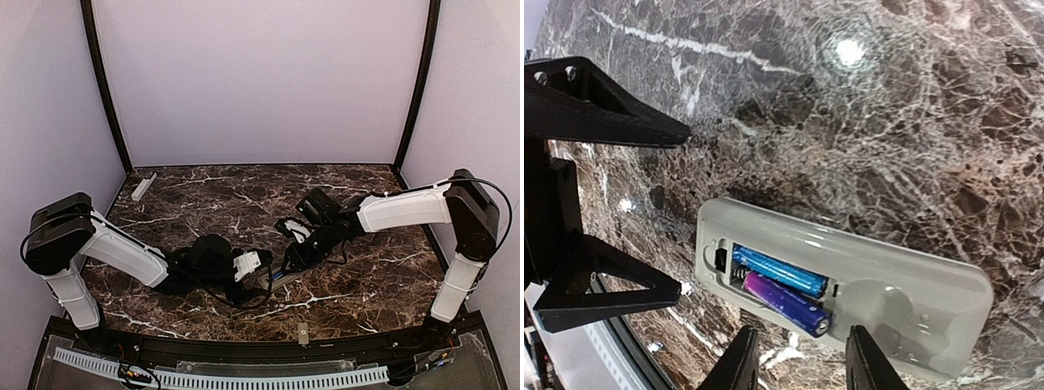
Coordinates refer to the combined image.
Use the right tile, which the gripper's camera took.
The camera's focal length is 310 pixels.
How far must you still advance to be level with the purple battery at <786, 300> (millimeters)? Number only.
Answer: 20
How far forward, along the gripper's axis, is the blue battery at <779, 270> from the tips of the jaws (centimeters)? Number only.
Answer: 3.0
